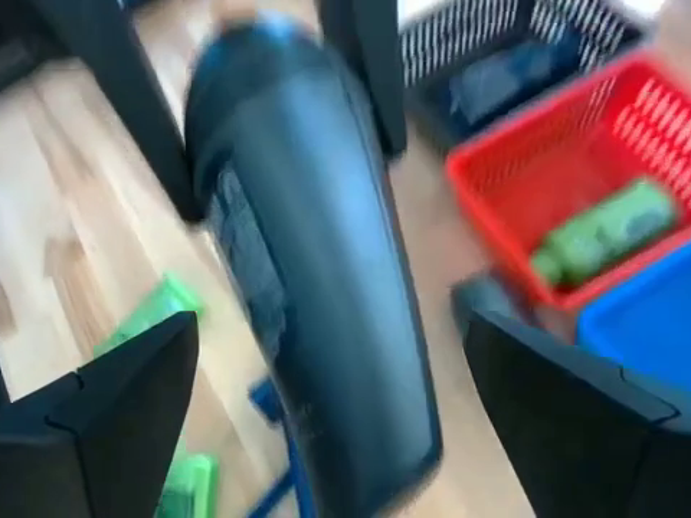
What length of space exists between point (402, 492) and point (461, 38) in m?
0.386

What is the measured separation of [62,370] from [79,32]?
1.039ft

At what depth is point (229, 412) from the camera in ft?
1.029

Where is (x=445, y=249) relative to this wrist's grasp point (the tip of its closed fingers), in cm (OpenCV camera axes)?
(7.1, -2.5, 23.3)

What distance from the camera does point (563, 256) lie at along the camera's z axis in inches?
12.03

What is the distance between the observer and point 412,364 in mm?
71

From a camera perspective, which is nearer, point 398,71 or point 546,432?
point 546,432

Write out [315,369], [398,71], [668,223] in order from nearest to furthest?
1. [315,369]
2. [398,71]
3. [668,223]

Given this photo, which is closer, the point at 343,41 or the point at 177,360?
the point at 177,360

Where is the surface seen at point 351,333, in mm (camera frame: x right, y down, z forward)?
(1, 11, 70)

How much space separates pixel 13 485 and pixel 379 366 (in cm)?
4.6

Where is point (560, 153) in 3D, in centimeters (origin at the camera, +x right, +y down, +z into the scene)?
(15.7, -7.8, 35.9)

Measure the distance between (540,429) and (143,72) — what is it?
0.340 ft

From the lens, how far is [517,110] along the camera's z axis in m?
0.372

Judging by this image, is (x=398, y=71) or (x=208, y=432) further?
(x=208, y=432)

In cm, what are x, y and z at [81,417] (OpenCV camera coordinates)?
(-3.4, 2.1, 5.7)

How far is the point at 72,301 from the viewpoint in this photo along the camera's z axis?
352mm

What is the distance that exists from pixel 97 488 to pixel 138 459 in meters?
0.012

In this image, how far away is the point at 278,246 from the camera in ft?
0.245

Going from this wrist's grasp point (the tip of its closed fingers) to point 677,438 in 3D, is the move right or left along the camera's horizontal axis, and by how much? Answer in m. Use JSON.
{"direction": "right", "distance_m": 0.040}

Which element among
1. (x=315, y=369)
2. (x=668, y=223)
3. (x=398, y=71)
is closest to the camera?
(x=315, y=369)

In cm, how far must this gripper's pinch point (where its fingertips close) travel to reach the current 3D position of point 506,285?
21.1

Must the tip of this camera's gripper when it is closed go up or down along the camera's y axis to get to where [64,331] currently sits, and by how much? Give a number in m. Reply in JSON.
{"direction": "down", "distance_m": 0.038}

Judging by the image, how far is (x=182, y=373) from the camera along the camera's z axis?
9.1 centimetres

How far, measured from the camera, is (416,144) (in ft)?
1.229

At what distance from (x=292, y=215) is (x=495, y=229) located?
9.13 inches

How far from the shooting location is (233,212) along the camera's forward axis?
0.082 metres
